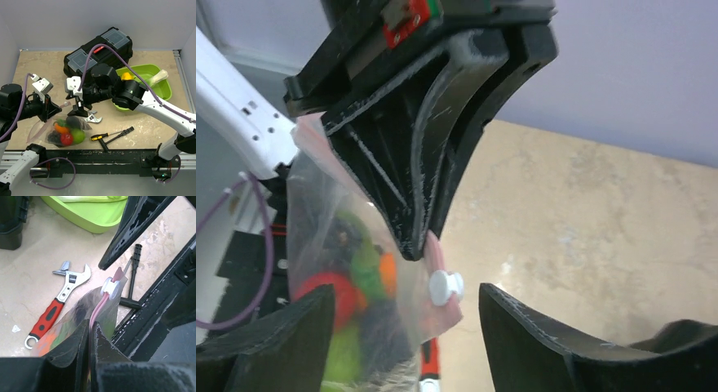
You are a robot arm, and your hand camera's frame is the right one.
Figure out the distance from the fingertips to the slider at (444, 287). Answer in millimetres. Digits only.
19
